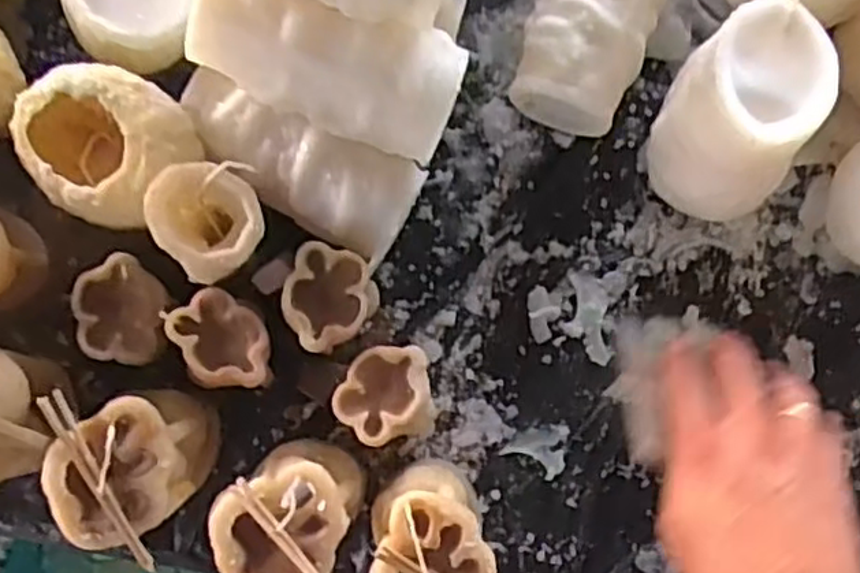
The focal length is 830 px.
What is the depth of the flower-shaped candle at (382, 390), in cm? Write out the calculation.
Edges: (330, 402), (433, 402)
Actual size ≈ 5.5 cm
Size in pixels = 433 - 330 = 103 px
Depth = focal length × actual size / size in pixels = 830 × 5.5 / 103 = 44.3 cm
